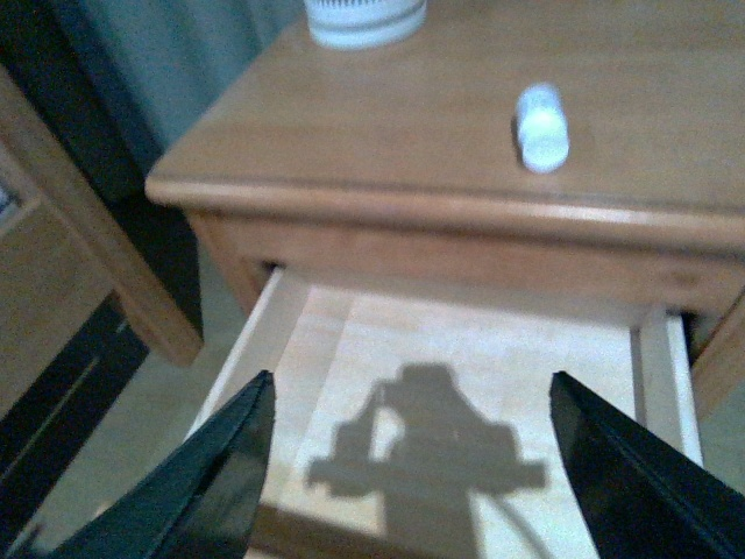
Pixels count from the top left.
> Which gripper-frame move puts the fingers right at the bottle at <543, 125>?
9.5 cm to the right, 1.3 cm up, 21.7 cm forward
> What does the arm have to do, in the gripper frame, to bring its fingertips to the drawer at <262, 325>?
11.2 cm to the left, 18.1 cm down, 28.2 cm forward
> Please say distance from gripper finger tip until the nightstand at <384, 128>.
29.4 cm
